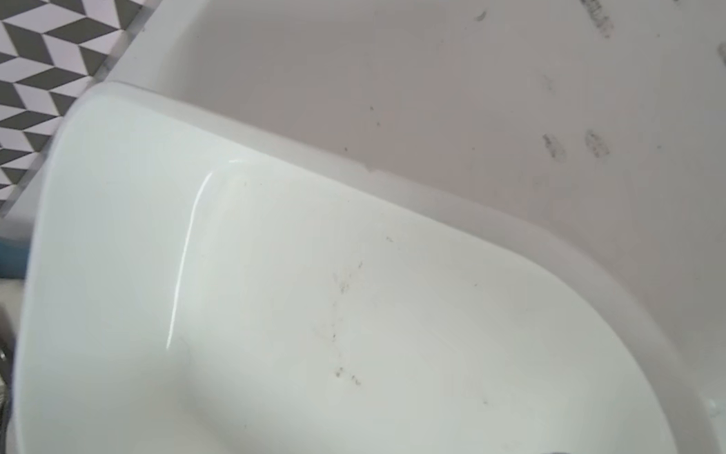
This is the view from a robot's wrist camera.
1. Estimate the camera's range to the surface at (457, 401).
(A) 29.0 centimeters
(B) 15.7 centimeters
B
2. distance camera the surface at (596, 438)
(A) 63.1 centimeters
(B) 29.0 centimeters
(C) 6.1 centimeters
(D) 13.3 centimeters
D
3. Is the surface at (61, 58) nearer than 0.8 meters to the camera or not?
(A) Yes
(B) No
A
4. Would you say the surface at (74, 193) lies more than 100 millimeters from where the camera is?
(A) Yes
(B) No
A
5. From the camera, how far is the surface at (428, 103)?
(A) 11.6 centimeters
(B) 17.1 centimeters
B
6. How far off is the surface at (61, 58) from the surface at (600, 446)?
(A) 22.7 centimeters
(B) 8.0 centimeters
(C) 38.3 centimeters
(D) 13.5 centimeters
C
